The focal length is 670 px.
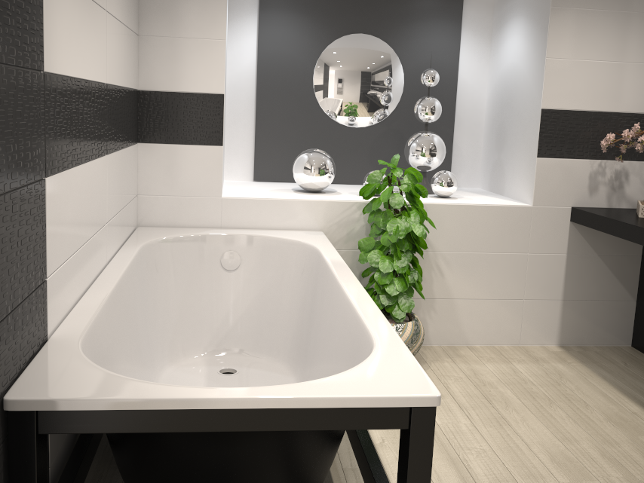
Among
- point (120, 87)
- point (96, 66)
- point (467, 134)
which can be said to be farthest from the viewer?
point (467, 134)

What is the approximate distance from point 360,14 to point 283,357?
2.31 m

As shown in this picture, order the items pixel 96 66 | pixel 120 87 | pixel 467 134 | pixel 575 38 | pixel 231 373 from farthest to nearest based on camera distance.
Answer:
pixel 467 134
pixel 575 38
pixel 231 373
pixel 120 87
pixel 96 66

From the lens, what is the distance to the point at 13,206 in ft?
5.01

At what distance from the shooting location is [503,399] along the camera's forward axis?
3275mm

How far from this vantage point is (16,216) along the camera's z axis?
1.55 meters

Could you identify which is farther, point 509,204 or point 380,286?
point 509,204

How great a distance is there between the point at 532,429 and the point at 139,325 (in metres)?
1.77

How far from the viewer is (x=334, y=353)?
2.54 meters

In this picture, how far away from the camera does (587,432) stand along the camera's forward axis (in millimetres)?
2986

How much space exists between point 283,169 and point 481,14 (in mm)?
1705

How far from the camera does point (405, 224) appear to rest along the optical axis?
345 centimetres

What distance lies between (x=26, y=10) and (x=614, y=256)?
11.6 feet

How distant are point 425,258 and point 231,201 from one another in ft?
3.80

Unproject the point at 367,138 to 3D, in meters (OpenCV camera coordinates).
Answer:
(0.31, -0.70, 4.51)

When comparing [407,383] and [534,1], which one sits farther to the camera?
[534,1]

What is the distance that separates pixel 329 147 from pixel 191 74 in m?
1.27

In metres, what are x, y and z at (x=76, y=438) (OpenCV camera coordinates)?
(-0.83, 0.67, 2.28)

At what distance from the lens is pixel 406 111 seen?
14.8 feet

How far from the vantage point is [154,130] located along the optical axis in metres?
3.52

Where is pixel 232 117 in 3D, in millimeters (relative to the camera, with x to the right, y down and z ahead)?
(-593, -820, 4385)

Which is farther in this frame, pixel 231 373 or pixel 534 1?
pixel 534 1

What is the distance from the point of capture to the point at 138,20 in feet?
11.1
